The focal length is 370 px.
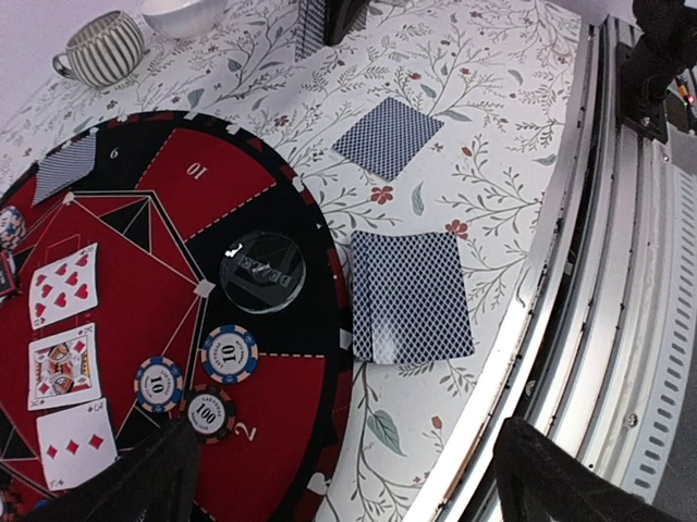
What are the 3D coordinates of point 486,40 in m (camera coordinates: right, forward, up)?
(0.168, 0.371, 0.257)

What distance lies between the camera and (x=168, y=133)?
32.6cm

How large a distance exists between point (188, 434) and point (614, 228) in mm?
326

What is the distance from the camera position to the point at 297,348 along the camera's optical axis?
0.764 feet

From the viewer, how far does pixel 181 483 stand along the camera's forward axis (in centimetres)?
8.1

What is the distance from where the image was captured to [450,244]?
239 mm

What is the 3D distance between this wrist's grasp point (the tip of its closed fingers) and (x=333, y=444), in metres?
0.128

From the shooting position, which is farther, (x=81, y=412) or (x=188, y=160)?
(x=188, y=160)

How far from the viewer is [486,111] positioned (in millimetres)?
317

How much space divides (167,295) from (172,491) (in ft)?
0.651

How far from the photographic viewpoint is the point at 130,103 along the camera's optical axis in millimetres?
360

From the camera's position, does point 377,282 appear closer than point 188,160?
Yes

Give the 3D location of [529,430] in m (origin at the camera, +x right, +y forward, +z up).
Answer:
(0.048, 0.081, -0.045)

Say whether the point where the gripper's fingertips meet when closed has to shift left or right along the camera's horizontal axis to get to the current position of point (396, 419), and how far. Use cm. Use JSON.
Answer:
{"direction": "right", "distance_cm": 3.2}

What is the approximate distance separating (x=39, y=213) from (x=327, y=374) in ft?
1.120

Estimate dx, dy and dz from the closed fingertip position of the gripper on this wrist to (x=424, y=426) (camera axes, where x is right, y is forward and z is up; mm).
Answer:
(48, 116, -54)

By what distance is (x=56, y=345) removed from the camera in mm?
238

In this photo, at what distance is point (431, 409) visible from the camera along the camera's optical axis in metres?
0.214

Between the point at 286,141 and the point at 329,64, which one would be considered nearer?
the point at 286,141

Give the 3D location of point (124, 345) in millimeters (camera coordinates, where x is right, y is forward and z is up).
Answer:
(-164, 238, -67)

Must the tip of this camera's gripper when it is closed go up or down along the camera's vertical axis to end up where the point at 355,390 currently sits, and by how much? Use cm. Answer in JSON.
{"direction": "down", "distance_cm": 3.3}

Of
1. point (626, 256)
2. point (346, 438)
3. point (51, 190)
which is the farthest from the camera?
point (51, 190)

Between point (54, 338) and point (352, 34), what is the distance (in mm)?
437

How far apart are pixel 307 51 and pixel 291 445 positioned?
0.801 feet

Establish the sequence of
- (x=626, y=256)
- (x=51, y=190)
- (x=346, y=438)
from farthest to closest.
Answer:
(x=51, y=190) > (x=626, y=256) > (x=346, y=438)

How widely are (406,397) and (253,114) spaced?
0.916 feet

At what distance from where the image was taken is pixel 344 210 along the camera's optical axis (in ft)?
0.910
